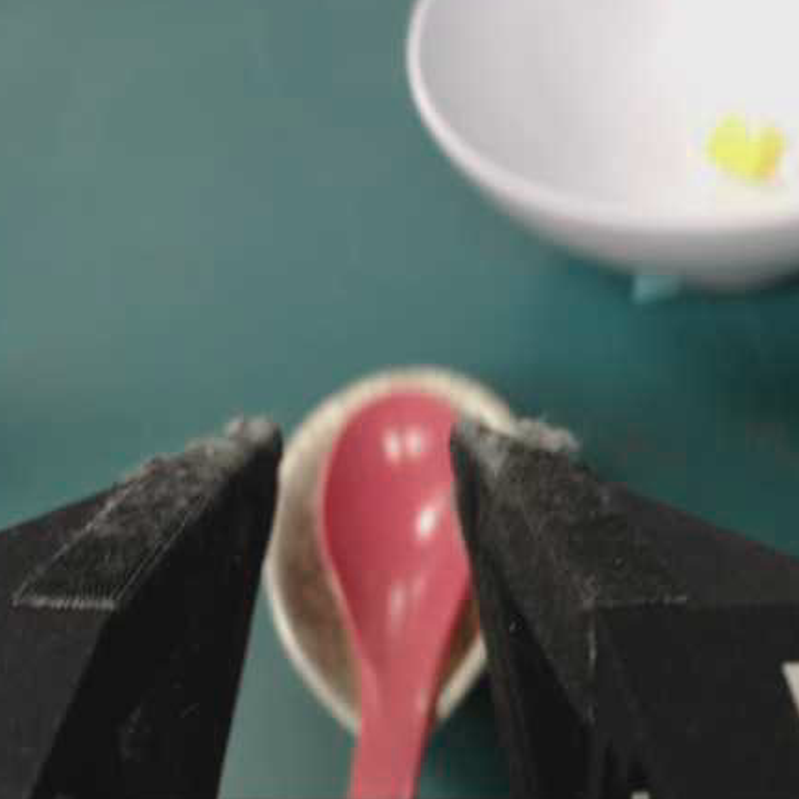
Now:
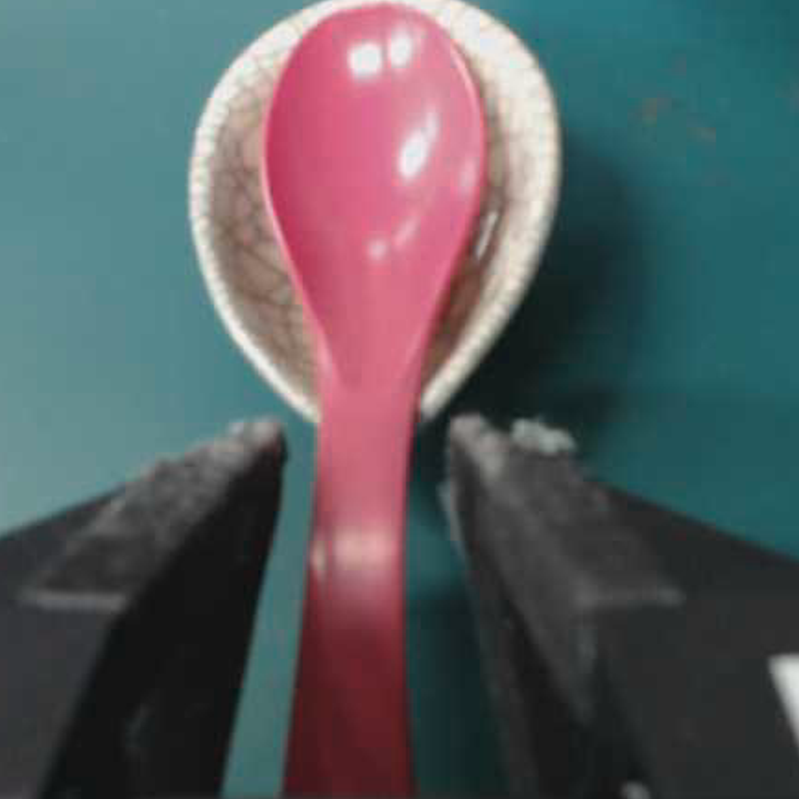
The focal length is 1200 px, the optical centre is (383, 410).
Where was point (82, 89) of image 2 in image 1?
[194, 430]
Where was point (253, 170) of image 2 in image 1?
[313, 515]
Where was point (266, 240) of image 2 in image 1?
[322, 570]
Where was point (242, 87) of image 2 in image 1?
[306, 451]
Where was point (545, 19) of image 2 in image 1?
[550, 368]
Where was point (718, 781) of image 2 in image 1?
on the gripper
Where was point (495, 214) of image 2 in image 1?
hidden
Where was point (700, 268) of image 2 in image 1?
hidden
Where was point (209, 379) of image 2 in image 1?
[284, 675]
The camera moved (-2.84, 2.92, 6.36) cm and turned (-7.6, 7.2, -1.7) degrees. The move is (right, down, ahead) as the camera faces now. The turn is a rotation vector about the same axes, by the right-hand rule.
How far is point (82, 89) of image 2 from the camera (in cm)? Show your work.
Same point in image 1: (194, 430)
Lens distortion: small
Corrected for the turn = (194, 430) rotated by (7.6, -7.2, 1.7) degrees = (35, 260)
Parallax in y = 260 - 89 = 171 px
Pixels from centre = 260 - 410 = -150 px
Depth = (focal length * move down - pixels from centre * move ahead) / parallax = (1200 * 2.92 - (-150) * 6.36) / 171 = (3504 - (-954)) / 171 = 4458 / 171 = 26.1 cm
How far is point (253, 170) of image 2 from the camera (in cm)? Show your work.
Same point in image 1: (313, 515)
Lens distortion: small
Corrected for the turn = (313, 515) rotated by (7.6, -7.2, 1.7) degrees = (159, 351)
Parallax in y = 351 - 170 = 181 px
Pixels from centre = 351 - 410 = -59 px
Depth = (focal length * move down - pixels from centre * move ahead) / parallax = (1200 * 2.92 - (-59) * 6.36) / 181 = (3504 - (-375.24)) / 181 = 3879.24 / 181 = 21.4 cm
